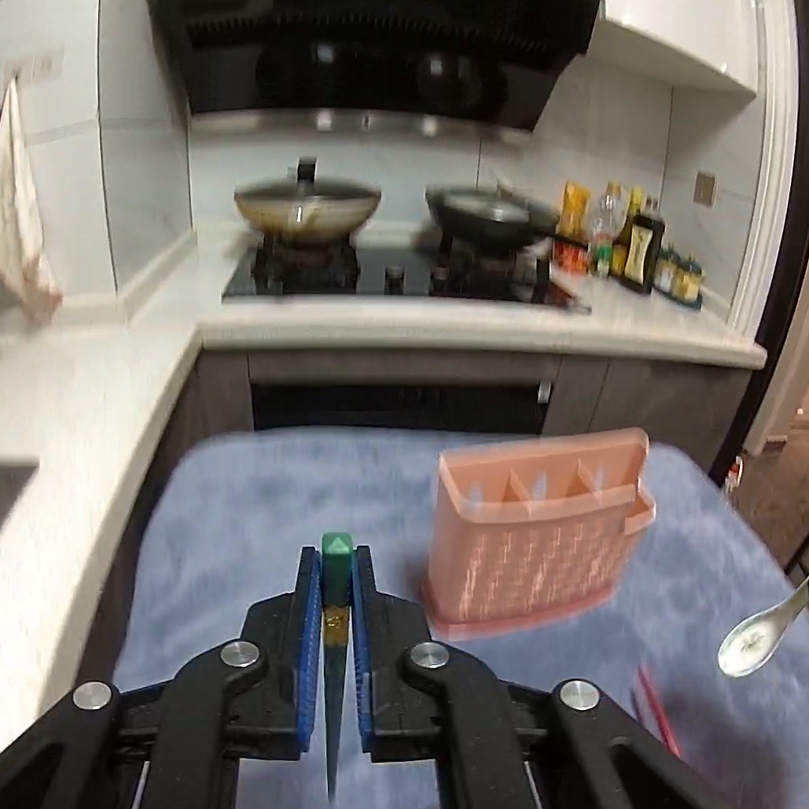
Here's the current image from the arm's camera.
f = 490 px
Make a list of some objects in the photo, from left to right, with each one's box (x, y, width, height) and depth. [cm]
black gas stove: [223, 241, 367, 72], 98.4 cm
stainless steel pot: [234, 159, 147, 84], 86.7 cm
pink plastic utensil holder: [424, 429, 232, 208], 31.0 cm
black wok: [426, 187, 133, 67], 90.7 cm

